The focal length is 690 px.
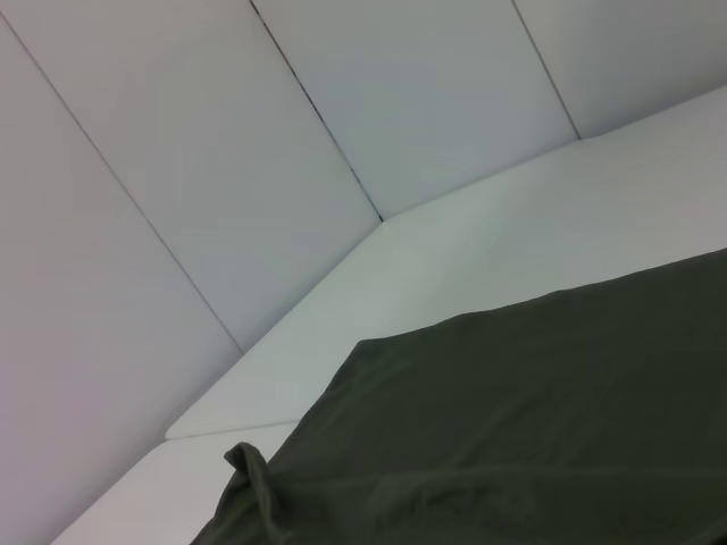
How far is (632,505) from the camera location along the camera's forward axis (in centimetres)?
34.2

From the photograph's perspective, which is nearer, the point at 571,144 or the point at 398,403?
the point at 398,403

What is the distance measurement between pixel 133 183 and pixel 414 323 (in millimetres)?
479

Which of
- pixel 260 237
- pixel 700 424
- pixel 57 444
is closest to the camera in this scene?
pixel 700 424

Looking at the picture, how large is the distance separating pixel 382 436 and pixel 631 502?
0.804 ft

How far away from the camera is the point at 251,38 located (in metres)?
1.146

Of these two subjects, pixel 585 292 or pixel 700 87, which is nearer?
pixel 585 292

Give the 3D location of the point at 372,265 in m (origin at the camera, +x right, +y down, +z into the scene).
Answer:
(0.003, -0.014, 1.065)

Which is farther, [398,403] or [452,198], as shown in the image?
[452,198]

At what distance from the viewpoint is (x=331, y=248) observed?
120.6cm

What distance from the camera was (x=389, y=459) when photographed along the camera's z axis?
51.8cm

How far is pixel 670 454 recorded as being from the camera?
1.177 ft

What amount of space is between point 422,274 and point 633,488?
1.799 ft

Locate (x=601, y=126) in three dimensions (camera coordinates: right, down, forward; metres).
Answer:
(0.321, -0.205, 0.963)

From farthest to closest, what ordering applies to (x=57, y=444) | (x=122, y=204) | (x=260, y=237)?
1. (x=260, y=237)
2. (x=122, y=204)
3. (x=57, y=444)

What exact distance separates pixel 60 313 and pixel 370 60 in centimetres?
59.5

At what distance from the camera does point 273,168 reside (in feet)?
3.752

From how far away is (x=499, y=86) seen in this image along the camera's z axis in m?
1.009

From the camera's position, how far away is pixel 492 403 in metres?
0.504

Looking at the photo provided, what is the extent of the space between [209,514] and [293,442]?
95 millimetres

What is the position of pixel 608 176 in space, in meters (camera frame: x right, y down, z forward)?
(0.277, -0.114, 0.804)

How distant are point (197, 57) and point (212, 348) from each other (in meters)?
0.450

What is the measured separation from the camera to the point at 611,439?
1.297 feet
